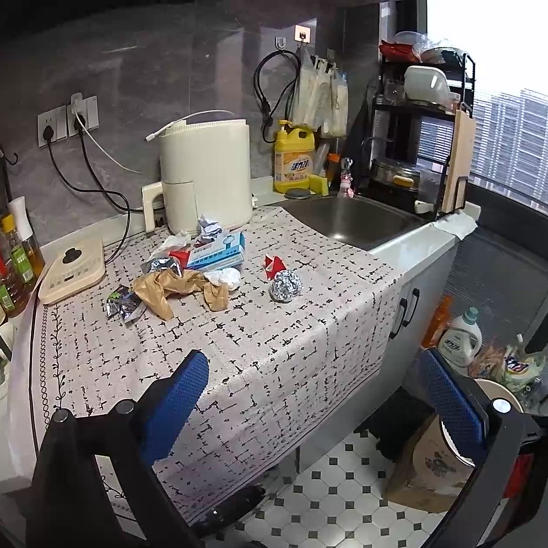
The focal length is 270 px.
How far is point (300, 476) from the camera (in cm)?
88.7
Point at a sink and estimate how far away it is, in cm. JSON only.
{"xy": [356, 221], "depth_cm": 87.6}
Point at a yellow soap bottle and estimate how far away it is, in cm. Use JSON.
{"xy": [293, 158], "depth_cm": 80.9}
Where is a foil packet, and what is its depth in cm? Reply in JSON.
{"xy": [123, 304], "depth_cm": 32.6}
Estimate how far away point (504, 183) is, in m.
0.713
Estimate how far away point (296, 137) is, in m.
0.787
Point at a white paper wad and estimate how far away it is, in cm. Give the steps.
Location: (225, 277)
Edges: (210, 282), (241, 277)
Apparent span = sqrt((241 - 210)**2 + (282 - 277)**2) = 31 px
Actual span ~ 5.0 cm
Depth = focal length * actual span / apparent span = 270 * 5.0 / 31 = 43.5 cm
